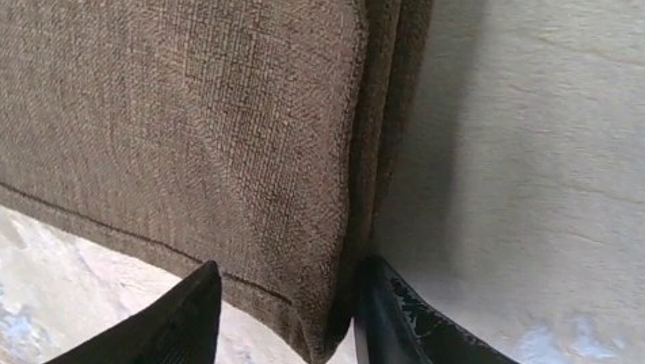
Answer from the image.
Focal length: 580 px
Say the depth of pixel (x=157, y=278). Approx. 18.8 cm.
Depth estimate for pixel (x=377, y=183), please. Approx. 13.7 cm.
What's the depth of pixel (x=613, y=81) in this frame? Approx. 10.9 cm.
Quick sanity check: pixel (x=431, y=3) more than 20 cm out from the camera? No.
